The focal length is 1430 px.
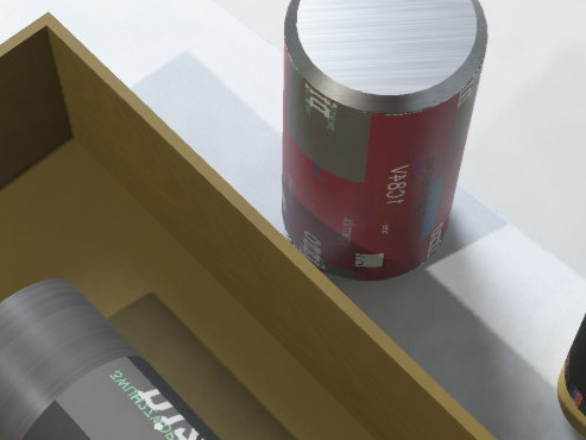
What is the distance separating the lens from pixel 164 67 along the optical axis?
1.986ft

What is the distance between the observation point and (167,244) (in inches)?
22.00

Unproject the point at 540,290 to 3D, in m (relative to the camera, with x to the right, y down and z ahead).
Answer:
(0.095, 0.027, 0.554)

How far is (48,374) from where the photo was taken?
1.527 ft

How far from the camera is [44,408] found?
0.46 meters

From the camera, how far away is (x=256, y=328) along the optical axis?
0.54 m

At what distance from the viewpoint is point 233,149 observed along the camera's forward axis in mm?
585

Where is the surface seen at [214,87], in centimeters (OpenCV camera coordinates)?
(-3.3, -5.6, 60.0)

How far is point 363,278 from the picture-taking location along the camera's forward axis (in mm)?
548

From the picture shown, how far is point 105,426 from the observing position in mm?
456

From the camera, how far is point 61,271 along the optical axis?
0.55 m

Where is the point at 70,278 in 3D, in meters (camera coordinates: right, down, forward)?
(-0.086, 0.023, 0.551)
